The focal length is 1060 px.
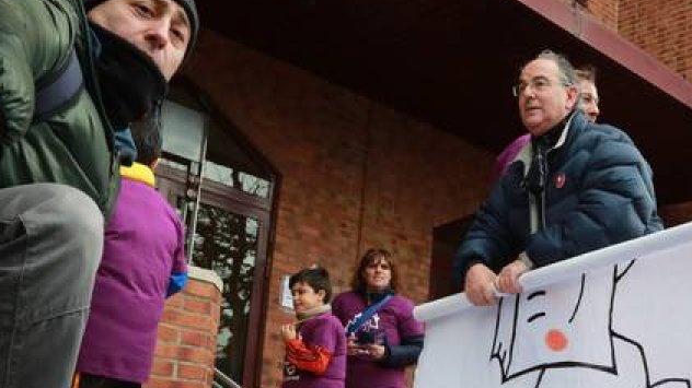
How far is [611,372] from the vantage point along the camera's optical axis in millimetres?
3210

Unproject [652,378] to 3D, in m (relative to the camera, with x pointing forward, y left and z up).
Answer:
(3.09, -0.91, -0.55)

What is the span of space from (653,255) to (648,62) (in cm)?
680

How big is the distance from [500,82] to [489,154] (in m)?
2.18

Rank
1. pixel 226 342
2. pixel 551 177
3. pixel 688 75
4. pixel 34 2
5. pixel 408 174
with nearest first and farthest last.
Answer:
pixel 34 2 < pixel 551 177 < pixel 226 342 < pixel 408 174 < pixel 688 75

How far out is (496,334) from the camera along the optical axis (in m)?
3.74

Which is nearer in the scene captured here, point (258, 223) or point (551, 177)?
point (551, 177)

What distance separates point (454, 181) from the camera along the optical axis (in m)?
11.5

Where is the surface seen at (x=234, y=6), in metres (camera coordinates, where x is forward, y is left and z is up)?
(9.10, 0.94, 1.61)

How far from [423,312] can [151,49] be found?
1953 mm

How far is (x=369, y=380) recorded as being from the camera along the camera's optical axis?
7.05 metres

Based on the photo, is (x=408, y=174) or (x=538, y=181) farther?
(x=408, y=174)

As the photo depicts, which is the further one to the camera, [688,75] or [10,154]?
[688,75]

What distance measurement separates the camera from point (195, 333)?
5.66 meters

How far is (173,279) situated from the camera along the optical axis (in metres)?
4.51

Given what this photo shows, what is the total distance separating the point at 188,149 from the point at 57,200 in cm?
748

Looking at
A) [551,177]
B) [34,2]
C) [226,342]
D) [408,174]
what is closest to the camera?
[34,2]

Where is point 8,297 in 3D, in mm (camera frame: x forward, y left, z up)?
(1934, 600, -185)

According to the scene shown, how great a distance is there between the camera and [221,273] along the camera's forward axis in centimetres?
950

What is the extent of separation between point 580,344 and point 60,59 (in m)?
2.04

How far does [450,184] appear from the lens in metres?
11.5

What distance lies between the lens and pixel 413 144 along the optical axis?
11178mm

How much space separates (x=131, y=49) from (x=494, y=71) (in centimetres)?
764
